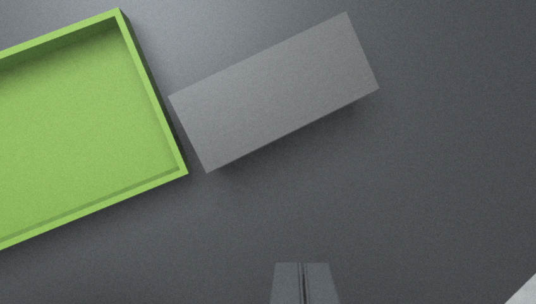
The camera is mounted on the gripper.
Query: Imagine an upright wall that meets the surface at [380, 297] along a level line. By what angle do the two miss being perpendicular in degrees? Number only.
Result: 0
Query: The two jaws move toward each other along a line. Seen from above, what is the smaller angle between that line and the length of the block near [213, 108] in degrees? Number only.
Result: 26
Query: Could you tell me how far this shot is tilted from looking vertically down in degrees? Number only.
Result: 9
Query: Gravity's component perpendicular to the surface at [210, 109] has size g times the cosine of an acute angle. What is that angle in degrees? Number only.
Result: 0
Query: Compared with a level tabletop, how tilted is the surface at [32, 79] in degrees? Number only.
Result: 0
